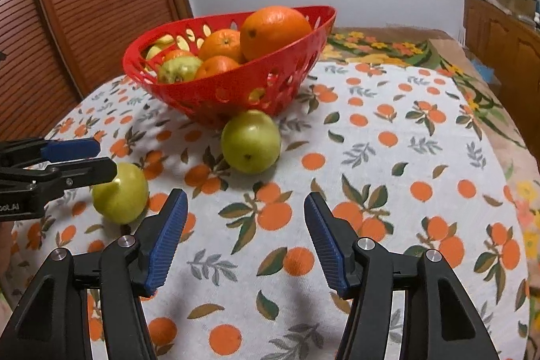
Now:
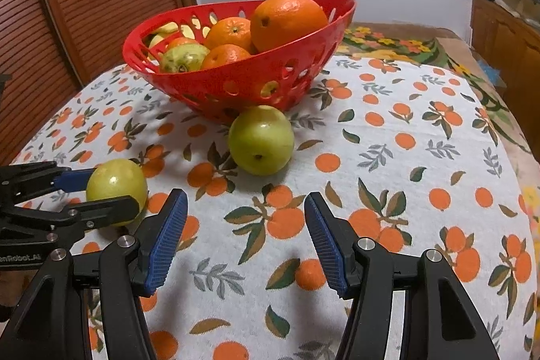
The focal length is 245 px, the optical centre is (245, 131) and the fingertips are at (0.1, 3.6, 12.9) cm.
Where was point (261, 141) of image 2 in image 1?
[250, 143]
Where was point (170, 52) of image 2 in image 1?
[166, 64]
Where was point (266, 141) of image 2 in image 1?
[254, 142]
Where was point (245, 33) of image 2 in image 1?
[235, 44]
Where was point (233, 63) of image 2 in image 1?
[224, 73]
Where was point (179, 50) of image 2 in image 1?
[174, 62]
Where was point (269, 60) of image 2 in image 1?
[257, 69]
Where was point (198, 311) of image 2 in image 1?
[195, 298]
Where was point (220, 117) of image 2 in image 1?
[213, 123]
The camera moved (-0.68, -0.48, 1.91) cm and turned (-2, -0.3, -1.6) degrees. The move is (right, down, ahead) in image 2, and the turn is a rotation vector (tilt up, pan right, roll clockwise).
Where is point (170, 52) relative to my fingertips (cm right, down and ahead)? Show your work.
Match in image 1: (166, 64)
Lens distortion: small
Corrected for the turn = (166, 64) rotated by (2, 0.3, 1.6) degrees = (169, 53)
Parallax in x = 169 − 170 = -1 px, too small to triangulate
Estimated depth ≈ 20.6 cm
Right of the camera ≈ -6.8 cm
Down from the camera ≈ -7.1 cm
Offset = (right, down, depth) − fingertips = (-6.8, -7.1, 20.6) − (0.1, 3.6, 12.9) = (-6.9, -10.7, 7.7) cm
Between the fingers? no
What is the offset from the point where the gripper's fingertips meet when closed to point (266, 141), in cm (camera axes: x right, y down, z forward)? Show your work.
Match in image 1: (254, 142)
Lens distortion: small
Corrected for the turn = (254, 142) rotated by (2, 0.3, 1.6) degrees = (255, 134)
Parallax in x = 255 − 266 = -11 px
Pixels from centre = 255 − 245 = 10 px
Depth = (focal length × move right − pixels from centre × move ahead) ÷ parallax = (245 × (-0.68) − 10 × 1.91) ÷ (-11) = (-166.6 − 19.1) ÷ (-11) = -185.7 ÷ (-11) = 16.9 cm
Right of the camera = (x − centre x) × depth ÷ focal length = (266 − 245) × 16.9 ÷ 245 = 1.4 cm
Down from the camera = (y − centre y) × depth ÷ focal length = (141 − 131) × 16.9 ÷ 245 = 0.7 cm
Offset = (right, down, depth) − fingertips = (1.4, 0.7, 16.9) − (0.1, 3.6, 12.9) = (1.3, -2.9, 4.0) cm
Between the fingers? no
